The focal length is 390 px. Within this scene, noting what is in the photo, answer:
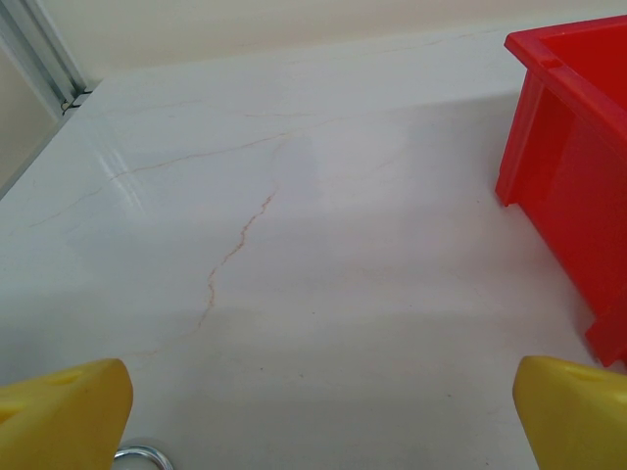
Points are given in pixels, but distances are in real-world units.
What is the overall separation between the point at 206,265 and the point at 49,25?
1.198 feet

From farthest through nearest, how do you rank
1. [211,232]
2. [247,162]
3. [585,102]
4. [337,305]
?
[247,162] > [211,232] > [337,305] > [585,102]

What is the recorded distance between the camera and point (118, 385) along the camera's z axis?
9.0 centimetres

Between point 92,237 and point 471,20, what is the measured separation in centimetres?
39.2

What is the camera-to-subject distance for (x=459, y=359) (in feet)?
0.523

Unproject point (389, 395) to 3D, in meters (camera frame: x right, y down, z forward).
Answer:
(0.030, 0.064, 0.154)

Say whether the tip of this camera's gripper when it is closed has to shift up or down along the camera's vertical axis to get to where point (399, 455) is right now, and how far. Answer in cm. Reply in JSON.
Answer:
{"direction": "down", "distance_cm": 4.6}

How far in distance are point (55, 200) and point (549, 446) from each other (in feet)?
1.025

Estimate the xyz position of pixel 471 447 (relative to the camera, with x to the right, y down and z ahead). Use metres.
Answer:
(0.057, 0.077, 0.138)

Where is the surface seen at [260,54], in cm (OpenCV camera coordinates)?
(-5.6, -18.8, 40.0)

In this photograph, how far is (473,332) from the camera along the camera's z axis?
167 millimetres

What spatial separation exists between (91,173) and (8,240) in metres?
0.072

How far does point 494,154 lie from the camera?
24.4 centimetres

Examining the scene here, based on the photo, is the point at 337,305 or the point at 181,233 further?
the point at 181,233

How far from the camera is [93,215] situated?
0.256 m

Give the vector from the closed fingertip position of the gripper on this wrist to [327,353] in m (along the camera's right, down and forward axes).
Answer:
(0.004, 0.018, 0.076)

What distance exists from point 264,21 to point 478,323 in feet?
1.173

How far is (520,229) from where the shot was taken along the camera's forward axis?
200 millimetres

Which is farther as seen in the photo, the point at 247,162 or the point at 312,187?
the point at 247,162

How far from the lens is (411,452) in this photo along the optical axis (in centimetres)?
13.9

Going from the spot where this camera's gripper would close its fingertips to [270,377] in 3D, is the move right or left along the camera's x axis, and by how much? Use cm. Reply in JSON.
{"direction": "left", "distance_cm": 2.0}

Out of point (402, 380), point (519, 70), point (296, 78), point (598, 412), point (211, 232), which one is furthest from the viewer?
point (296, 78)

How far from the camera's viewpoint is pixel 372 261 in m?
0.199

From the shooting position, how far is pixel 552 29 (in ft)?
0.565

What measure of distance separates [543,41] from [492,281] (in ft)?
0.363

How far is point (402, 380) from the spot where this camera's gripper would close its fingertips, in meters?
0.076

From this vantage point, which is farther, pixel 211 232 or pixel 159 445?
pixel 211 232
